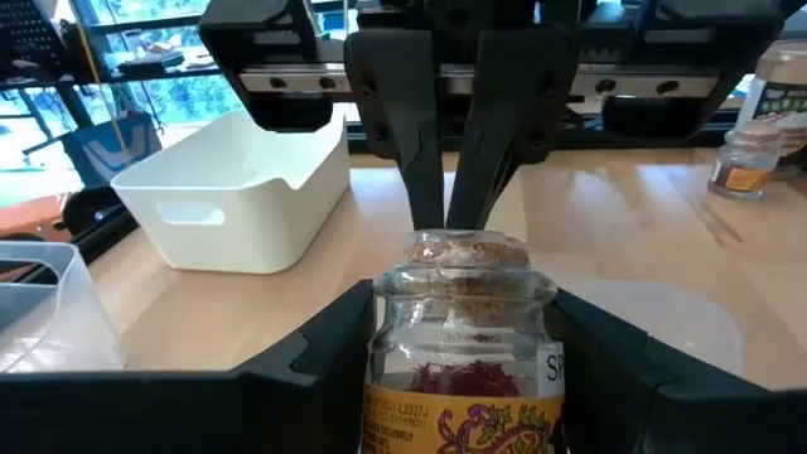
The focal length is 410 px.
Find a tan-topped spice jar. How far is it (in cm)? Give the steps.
Location: (465, 341)
Opposite edges: (370, 341), (556, 341)
Apparent span = 556 - 370 = 186 px
Actual span ~ 3.6 cm
Depth = focal length * actual span / apparent span = 410 * 3.6 / 186 = 7.9 cm
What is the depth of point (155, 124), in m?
2.79
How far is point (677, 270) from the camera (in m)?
0.28
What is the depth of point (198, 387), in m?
0.04
